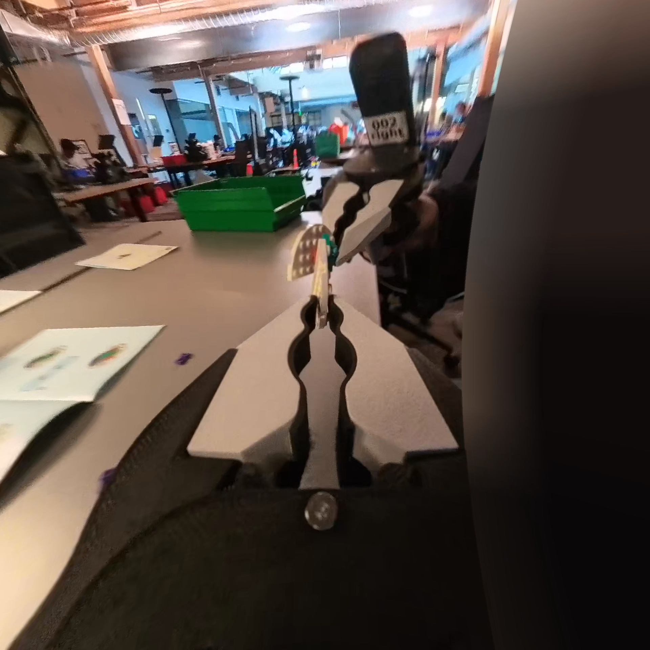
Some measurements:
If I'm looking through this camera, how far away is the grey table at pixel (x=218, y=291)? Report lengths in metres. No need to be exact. Approx. 0.43 m.
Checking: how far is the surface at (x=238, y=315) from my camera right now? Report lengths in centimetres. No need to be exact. Approx. 37 cm.
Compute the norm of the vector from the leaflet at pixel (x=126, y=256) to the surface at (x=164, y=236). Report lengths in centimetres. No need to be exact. Approx. 15 cm.
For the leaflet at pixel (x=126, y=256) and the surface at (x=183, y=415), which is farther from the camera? The leaflet at pixel (x=126, y=256).
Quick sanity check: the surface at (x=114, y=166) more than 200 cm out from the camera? Yes.
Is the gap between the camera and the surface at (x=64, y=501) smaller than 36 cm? Yes.
